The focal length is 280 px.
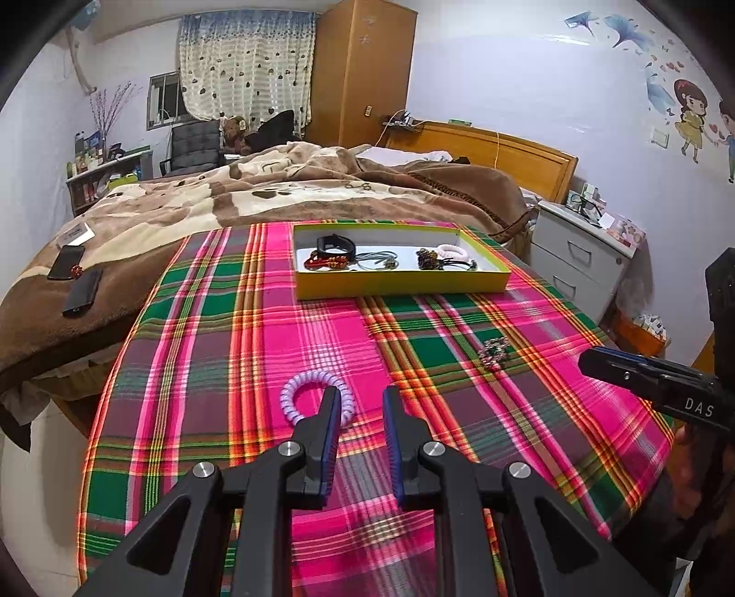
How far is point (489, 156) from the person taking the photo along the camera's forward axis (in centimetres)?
129.1

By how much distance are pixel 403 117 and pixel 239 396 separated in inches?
88.54

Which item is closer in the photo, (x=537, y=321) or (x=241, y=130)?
(x=537, y=321)

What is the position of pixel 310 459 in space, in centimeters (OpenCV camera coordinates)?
(-1.6, 4.0, 7.4)

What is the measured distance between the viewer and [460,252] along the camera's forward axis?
1.460 ft

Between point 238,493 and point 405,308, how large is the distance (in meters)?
0.262

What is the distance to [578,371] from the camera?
249 mm

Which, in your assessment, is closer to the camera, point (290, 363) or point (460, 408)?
point (460, 408)

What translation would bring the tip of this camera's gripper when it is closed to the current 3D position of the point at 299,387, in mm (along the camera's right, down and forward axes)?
(-49, 16, 76)

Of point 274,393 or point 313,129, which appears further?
point 313,129

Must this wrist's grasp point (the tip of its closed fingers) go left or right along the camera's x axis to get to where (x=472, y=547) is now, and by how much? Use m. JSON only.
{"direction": "right", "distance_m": 0.022}

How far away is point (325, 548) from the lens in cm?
11.5

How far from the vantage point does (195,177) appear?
40.63 inches

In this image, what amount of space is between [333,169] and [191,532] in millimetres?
1417

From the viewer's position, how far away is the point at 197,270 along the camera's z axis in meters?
0.325

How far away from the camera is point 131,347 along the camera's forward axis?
7.99 inches

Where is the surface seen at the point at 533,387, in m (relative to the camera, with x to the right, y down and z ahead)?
(0.159, 0.063, 0.227)

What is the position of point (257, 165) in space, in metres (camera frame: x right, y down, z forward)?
(-0.527, -0.764, 1.160)

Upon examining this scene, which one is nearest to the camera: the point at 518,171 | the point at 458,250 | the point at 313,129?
the point at 458,250

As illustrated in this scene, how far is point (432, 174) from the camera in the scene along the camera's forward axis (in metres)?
1.046

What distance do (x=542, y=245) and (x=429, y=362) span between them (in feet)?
3.051

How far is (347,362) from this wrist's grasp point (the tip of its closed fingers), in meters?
0.103

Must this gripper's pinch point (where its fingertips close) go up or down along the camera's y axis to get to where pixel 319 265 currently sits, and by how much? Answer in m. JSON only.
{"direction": "up", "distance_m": 0.105}

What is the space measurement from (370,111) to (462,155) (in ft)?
2.811

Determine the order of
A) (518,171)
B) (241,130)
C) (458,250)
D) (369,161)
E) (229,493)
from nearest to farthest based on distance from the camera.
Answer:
(229,493) < (458,250) < (518,171) < (369,161) < (241,130)

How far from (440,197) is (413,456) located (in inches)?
41.25

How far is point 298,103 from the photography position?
200.4 cm
